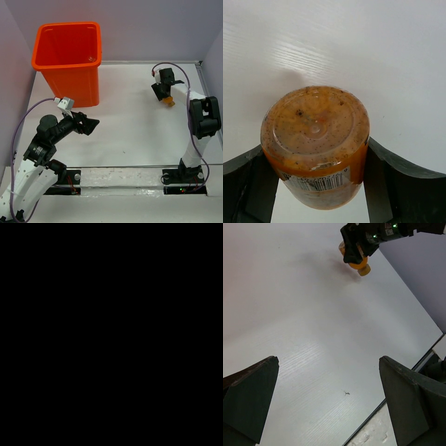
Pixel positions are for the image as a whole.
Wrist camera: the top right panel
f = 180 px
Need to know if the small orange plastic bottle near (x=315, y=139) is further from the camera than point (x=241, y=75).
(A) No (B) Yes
(A) No
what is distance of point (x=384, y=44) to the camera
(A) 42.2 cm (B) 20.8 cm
(B) 20.8 cm
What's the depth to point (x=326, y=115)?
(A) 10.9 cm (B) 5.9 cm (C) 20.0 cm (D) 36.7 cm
(A) 10.9 cm
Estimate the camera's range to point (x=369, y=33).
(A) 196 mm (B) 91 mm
(A) 196 mm
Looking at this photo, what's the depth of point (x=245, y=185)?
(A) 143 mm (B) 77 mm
(B) 77 mm
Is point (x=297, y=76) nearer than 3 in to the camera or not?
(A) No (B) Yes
(A) No
